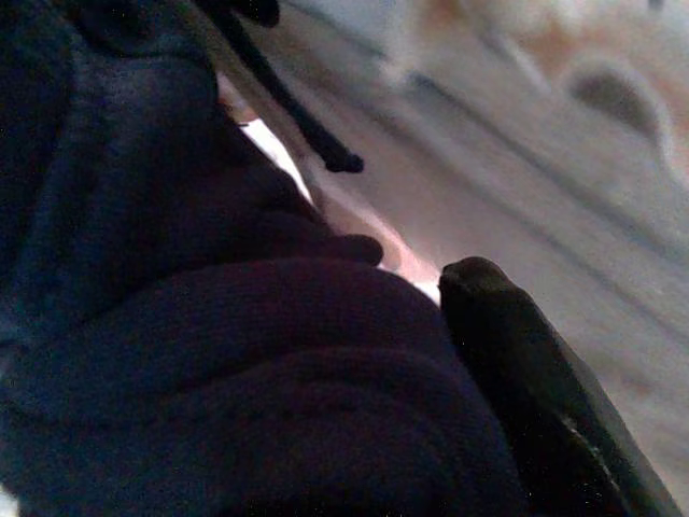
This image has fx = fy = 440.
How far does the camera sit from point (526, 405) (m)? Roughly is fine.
0.06 meters, roughly.
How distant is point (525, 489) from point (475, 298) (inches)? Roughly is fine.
About 1 inch apart.
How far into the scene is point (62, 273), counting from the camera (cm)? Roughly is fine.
That's 6 centimeters.
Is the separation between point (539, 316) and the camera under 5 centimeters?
No
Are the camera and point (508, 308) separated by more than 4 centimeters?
Yes
